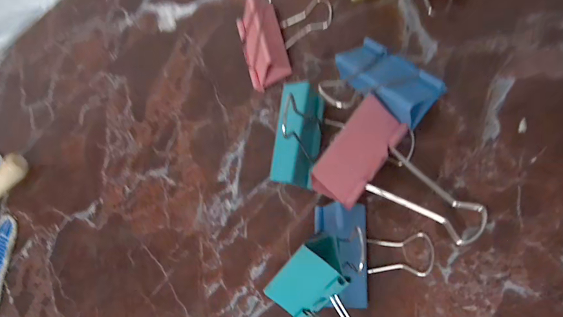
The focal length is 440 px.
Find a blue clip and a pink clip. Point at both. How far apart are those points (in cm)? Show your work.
Blue clip: pixel (374, 72), depth ≈ 22.3 cm
Pink clip: pixel (357, 153), depth ≈ 21.9 cm
Offset in the image plane ≈ 4.0 cm
Depth offset = 22.3 - 21.9 = 0.4 cm
Total distance = sqrt(offset in the image plane^2 + depth offset^2) = sqrt(4.0^2 + 0.4^2) = 4.0 cm
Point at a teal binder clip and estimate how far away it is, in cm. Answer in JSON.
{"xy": [309, 282], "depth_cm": 21.7}
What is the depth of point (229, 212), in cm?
28.4
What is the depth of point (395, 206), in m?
0.227
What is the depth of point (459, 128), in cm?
21.5
